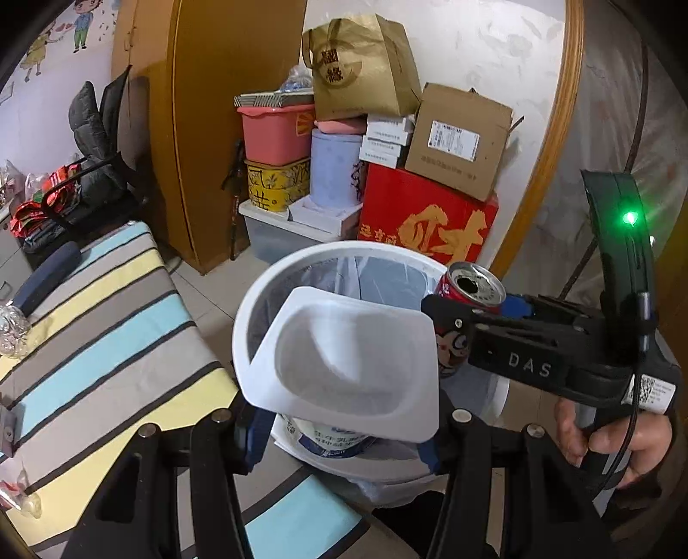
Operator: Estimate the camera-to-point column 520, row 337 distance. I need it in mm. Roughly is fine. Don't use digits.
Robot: Ninety-three millimetres.
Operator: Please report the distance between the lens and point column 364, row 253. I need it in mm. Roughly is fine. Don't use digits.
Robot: Two hundred ninety-six millimetres.
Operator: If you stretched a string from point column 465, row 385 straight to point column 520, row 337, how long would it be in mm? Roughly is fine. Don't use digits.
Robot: One hundred twenty millimetres.
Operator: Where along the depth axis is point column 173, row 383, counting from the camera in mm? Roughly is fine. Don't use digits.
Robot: One hundred sixty-four millimetres.
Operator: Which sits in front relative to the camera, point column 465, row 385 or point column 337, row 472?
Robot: Point column 337, row 472.
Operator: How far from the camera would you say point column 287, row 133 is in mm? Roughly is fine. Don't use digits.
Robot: Six hundred eighty-eight millimetres.
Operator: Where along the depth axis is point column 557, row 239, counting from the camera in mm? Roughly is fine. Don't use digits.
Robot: Eight hundred millimetres.
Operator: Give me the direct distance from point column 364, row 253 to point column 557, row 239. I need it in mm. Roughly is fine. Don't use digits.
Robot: One thousand twenty-three millimetres.
